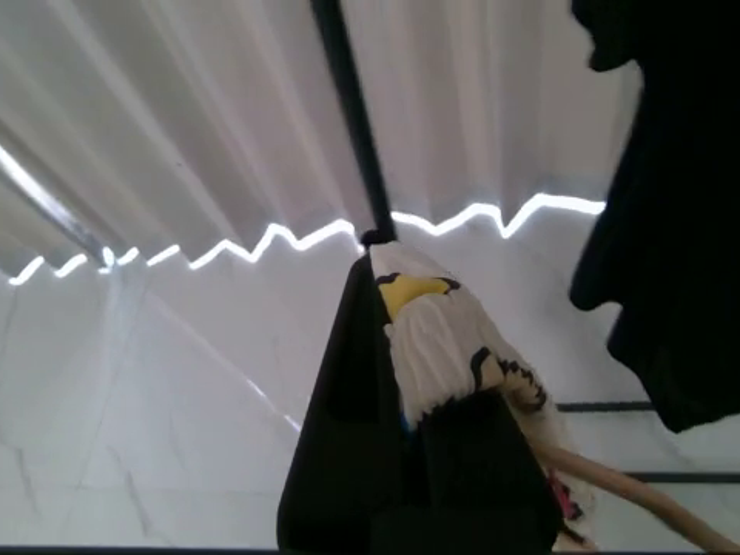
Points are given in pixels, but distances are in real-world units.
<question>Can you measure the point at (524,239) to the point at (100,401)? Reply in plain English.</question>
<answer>Best guess: 4.0 feet.</answer>
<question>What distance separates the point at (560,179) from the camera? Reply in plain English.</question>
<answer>Looks like 4.4 feet.</answer>
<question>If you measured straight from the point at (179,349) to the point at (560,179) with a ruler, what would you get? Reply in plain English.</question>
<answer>Roughly 3.7 feet in a straight line.</answer>
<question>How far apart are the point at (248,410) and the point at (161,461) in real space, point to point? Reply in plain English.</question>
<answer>Straight line: 0.8 feet.</answer>
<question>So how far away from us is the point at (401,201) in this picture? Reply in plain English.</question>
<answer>4.4 feet.</answer>
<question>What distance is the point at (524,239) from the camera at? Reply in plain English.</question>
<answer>Close to 4.4 feet.</answer>
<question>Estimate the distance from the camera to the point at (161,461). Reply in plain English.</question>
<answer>Close to 3.9 feet.</answer>
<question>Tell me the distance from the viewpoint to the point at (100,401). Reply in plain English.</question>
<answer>4.3 feet from the camera.</answer>
